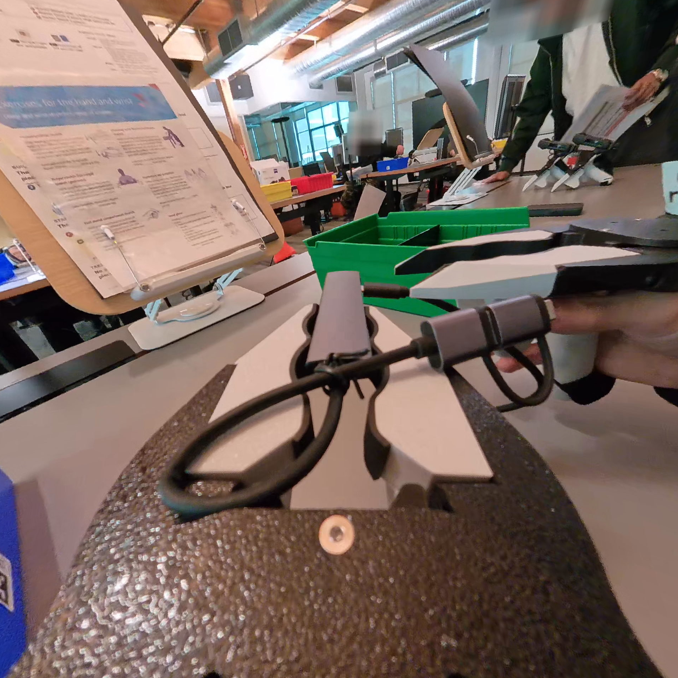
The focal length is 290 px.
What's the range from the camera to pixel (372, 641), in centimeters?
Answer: I'd say 3.9 centimeters.
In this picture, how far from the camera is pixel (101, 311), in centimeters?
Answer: Somewhere near 35.5 centimeters.
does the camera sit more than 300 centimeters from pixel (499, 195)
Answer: No
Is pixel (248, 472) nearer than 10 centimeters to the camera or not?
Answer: Yes
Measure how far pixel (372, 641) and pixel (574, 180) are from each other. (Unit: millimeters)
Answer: Close to 1408 millimeters.
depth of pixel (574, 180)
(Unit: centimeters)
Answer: I'd say 100.7 centimeters.
